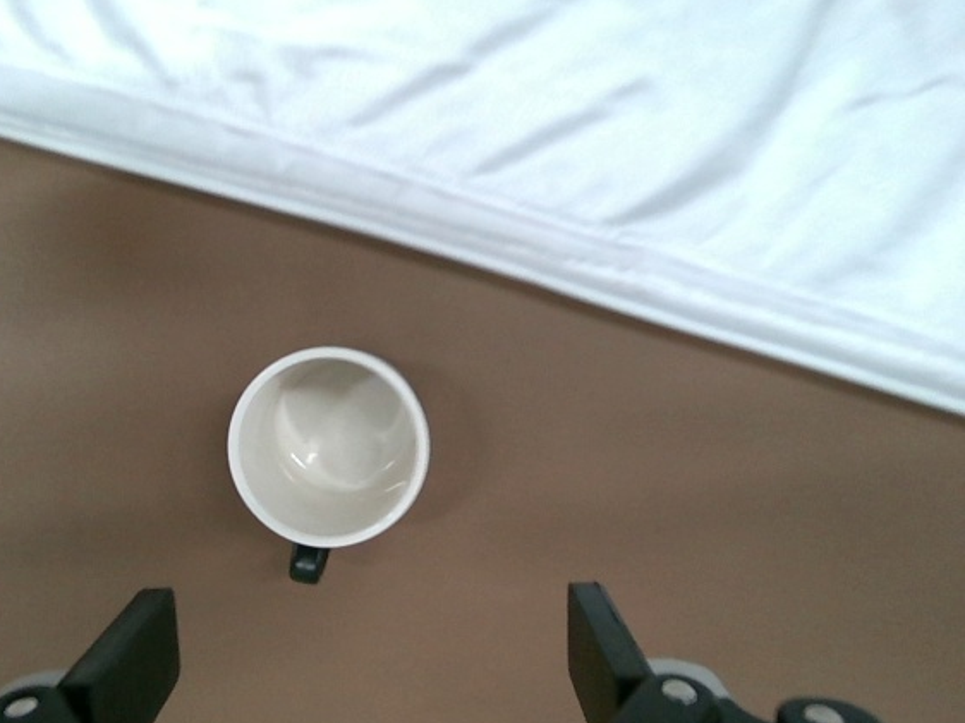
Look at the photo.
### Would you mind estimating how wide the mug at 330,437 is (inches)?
4.0in

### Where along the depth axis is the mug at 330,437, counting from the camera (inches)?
15.3in

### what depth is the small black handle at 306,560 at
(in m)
0.360m

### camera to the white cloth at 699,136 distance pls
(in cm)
38.8cm

